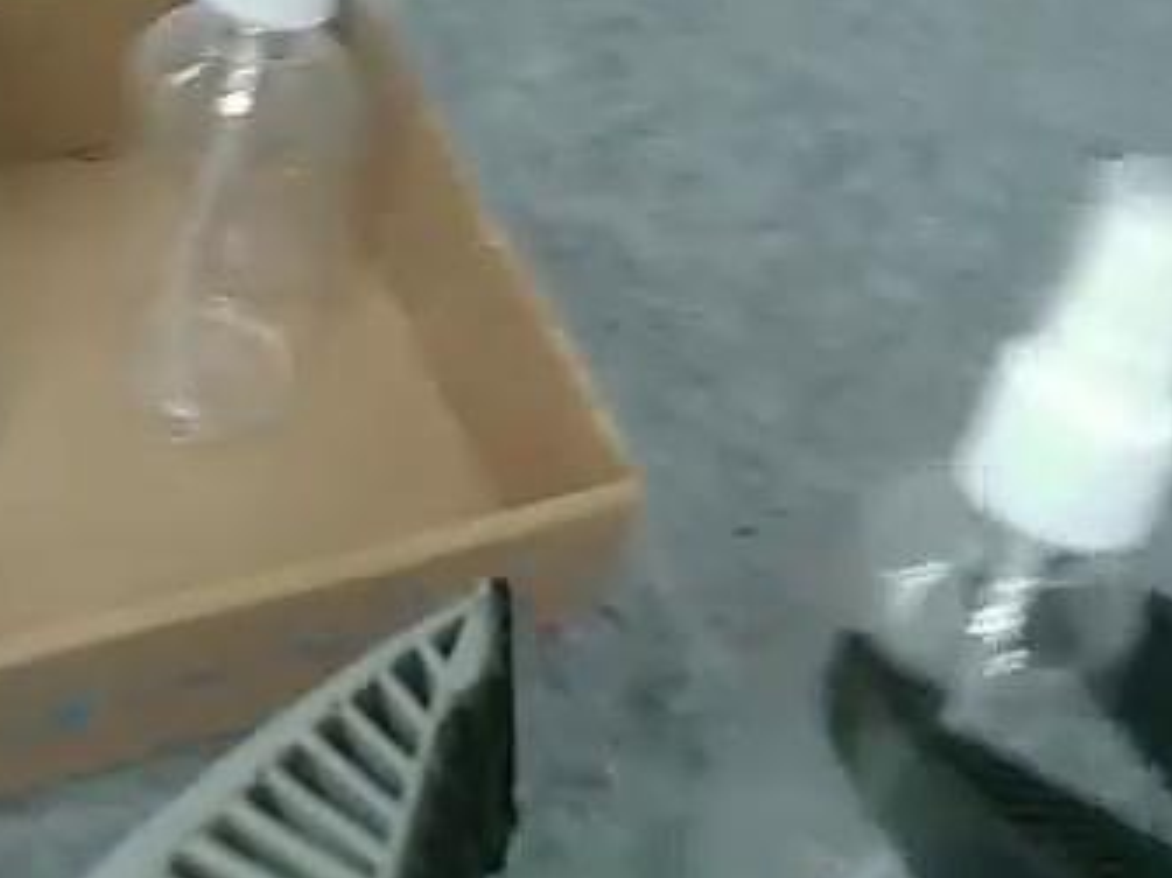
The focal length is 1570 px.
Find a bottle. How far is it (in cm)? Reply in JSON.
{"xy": [239, 85], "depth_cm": 27.1}
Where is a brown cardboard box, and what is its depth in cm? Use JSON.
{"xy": [138, 645], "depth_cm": 25.7}
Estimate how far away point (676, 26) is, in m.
0.503
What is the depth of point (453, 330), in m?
0.361
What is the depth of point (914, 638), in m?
0.200
